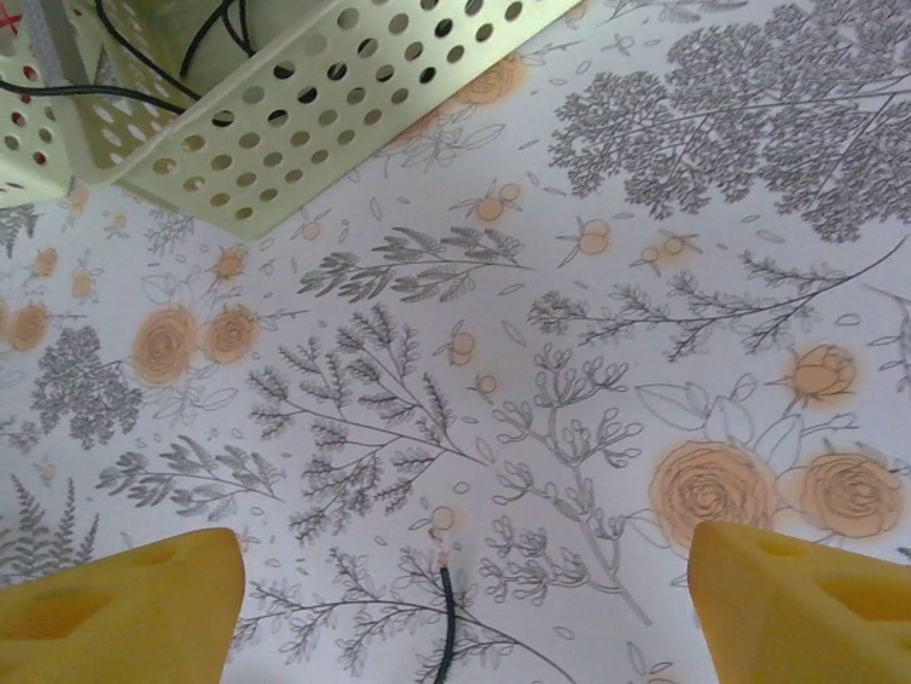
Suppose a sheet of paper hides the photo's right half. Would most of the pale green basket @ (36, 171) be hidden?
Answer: no
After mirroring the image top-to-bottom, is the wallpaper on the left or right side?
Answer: right
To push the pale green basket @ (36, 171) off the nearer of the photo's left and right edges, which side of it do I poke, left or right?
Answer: right
